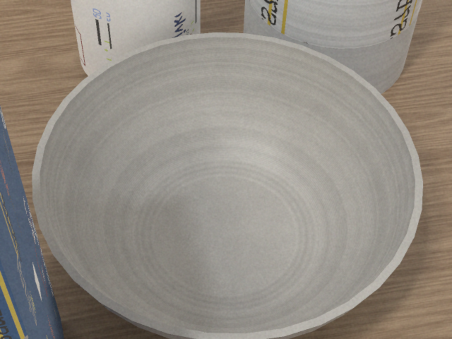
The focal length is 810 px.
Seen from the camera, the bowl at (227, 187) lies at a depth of 37.1 cm.
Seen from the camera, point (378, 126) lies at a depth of 34.4 cm.
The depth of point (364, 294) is 28.3 cm.
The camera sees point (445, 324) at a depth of 33.5 cm.
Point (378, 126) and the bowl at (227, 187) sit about 7.5 cm from each other.
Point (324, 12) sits 36.2 cm from the camera.
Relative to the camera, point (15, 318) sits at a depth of 16.9 cm.
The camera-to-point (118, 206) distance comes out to 35.4 cm.
